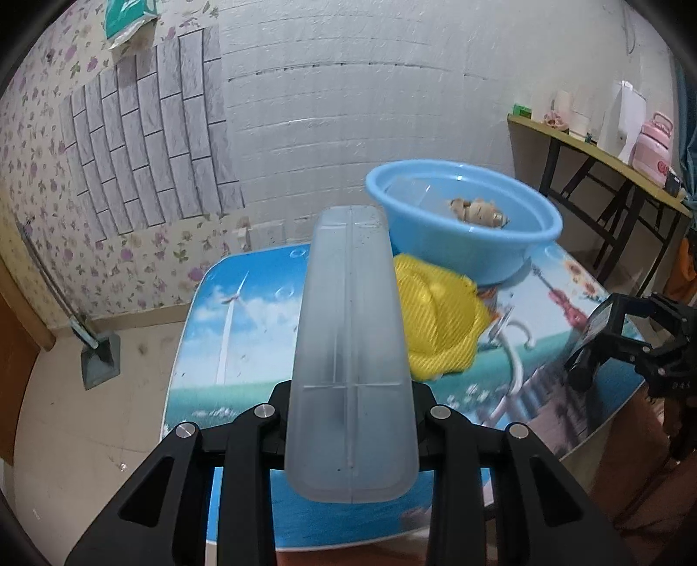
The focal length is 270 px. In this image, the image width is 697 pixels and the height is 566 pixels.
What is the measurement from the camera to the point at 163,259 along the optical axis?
0.792 m

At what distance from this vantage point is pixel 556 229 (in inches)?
8.46

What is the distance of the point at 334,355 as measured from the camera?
8.2 centimetres

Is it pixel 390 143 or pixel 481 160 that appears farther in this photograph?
pixel 481 160

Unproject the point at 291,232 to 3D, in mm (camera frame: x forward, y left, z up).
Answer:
(841, 190, 192)

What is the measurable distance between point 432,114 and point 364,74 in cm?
23.6

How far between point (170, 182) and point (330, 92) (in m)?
0.535

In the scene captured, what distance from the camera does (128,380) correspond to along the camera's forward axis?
0.754 metres

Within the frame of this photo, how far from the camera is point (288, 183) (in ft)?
2.381

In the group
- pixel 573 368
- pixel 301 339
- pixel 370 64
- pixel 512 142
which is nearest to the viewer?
pixel 301 339

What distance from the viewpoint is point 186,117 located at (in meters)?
0.514

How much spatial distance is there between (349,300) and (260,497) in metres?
0.069

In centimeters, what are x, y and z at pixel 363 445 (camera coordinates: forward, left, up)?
(6.4, -0.4, -4.2)

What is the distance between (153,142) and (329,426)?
2.840 feet

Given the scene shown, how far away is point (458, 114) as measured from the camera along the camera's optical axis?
644 millimetres

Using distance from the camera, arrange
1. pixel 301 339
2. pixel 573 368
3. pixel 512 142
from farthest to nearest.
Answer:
1. pixel 512 142
2. pixel 573 368
3. pixel 301 339

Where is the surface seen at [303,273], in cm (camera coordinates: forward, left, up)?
(32.5, 5.7, 2.2)

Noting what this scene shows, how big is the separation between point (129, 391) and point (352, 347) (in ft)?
3.716

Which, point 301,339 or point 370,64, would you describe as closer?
point 301,339

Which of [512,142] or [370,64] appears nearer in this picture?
[370,64]

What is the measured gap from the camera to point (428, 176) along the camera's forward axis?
377 mm

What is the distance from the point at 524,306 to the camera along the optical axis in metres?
0.265
